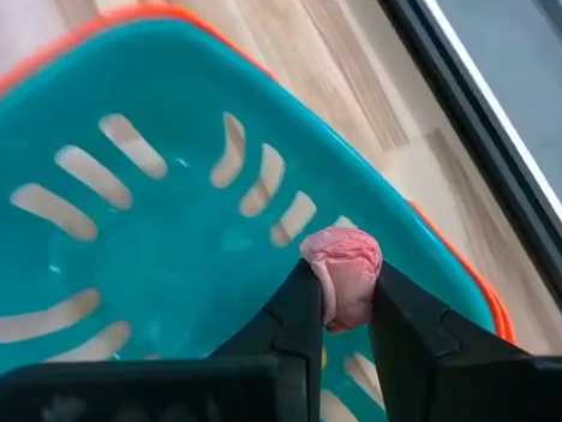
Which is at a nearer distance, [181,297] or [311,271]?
[311,271]

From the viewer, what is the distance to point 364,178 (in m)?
0.152

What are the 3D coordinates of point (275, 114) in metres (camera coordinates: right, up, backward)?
(-0.002, 0.041, -0.167)

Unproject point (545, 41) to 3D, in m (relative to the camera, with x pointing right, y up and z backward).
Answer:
(0.919, 0.589, -1.260)

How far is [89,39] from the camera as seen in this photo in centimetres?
17.0

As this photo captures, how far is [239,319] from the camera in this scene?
232 mm

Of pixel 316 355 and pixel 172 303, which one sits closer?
pixel 316 355

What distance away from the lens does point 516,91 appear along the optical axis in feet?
3.984

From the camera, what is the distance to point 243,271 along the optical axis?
0.238m

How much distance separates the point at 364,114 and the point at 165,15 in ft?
0.468

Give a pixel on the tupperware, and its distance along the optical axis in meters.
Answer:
(125, 235), 0.242 meters

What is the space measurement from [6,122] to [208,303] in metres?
0.132

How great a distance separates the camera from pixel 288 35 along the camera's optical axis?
27.4 centimetres

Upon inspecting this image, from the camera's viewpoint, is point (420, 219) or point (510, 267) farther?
point (510, 267)

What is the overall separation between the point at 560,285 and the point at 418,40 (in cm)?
18.8

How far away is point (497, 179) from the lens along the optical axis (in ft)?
0.811

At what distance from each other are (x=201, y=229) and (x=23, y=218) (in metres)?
0.089

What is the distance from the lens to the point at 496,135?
24.6cm
